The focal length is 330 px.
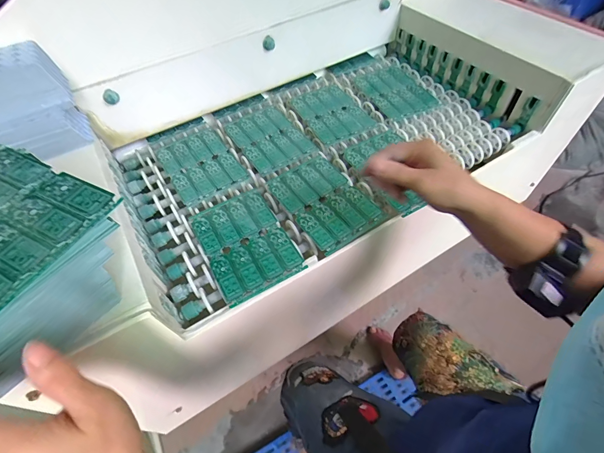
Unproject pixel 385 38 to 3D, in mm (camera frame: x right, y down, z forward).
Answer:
(217, -493, 844)

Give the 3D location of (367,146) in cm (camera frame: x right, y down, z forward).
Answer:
(12.2, -15.1, 60.9)

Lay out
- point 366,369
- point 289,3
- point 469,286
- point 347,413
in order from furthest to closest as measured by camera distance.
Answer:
point 469,286 → point 366,369 → point 289,3 → point 347,413

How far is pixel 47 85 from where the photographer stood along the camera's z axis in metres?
0.429

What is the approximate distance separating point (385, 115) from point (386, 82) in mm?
122

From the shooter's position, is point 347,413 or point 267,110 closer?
point 347,413

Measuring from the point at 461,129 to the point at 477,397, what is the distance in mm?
474

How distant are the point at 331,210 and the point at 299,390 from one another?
1.350 ft

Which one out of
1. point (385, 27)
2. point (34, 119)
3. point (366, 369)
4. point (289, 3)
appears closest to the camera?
point (34, 119)

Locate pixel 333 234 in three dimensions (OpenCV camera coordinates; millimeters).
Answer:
(48, 11, 491)

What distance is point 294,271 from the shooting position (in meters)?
0.459

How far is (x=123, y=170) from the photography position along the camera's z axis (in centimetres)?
64.2

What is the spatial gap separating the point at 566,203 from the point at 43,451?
6.759 feet

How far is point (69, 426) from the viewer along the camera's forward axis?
0.676 feet

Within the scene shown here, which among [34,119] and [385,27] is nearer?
[34,119]

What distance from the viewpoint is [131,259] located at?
374mm

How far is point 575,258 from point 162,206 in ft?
1.929

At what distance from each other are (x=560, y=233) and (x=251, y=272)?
1.228ft

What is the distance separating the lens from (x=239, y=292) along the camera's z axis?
0.443 metres

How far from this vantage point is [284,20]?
1021 mm

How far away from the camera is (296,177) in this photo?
1.855 feet

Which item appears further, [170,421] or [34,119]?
[170,421]

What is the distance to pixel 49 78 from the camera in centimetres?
42.5
